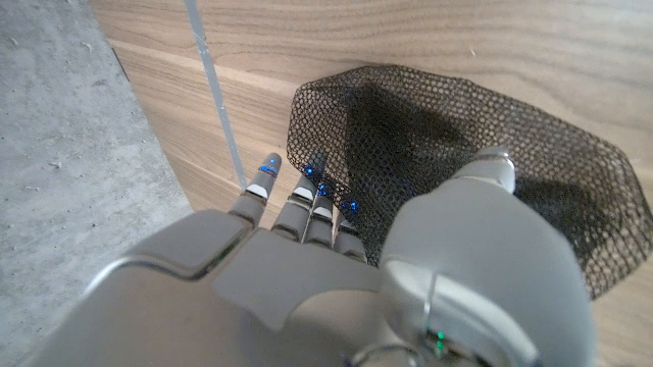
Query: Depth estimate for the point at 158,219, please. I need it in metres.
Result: 0.486 meters
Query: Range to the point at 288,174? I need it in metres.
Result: 0.295 meters
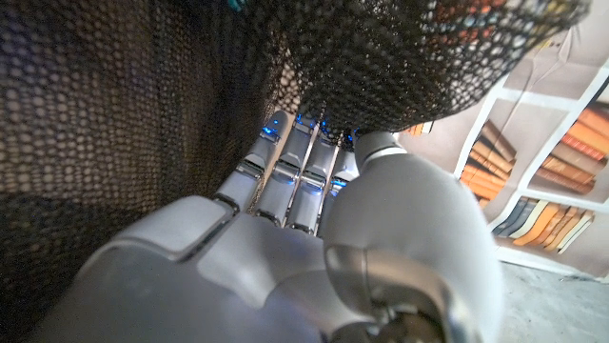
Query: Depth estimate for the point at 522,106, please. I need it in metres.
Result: 0.392 meters
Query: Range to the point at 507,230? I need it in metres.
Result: 0.522 meters
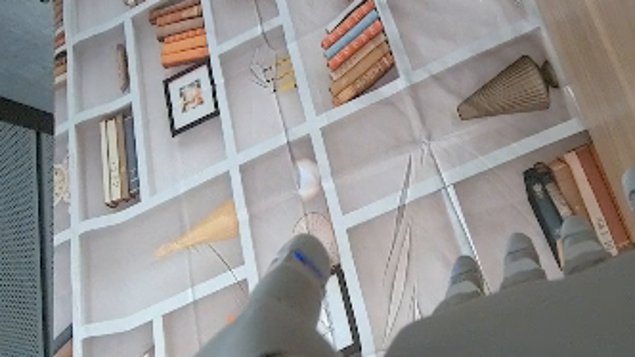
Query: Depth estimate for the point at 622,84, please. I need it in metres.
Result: 0.318 meters
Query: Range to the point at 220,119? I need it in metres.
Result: 0.734 meters
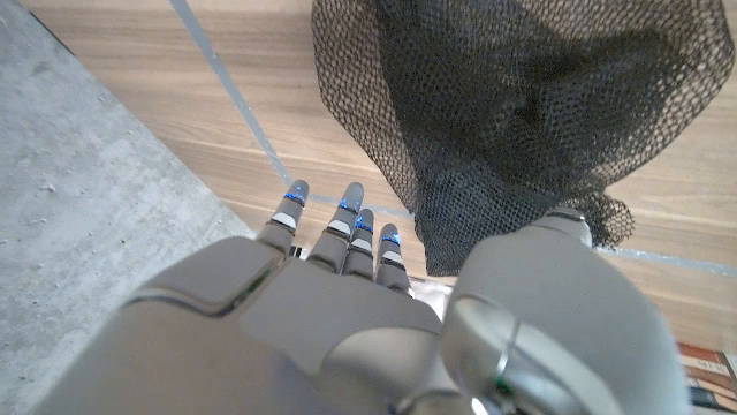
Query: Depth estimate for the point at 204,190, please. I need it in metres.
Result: 0.517 meters
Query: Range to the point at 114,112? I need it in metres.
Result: 0.361 meters
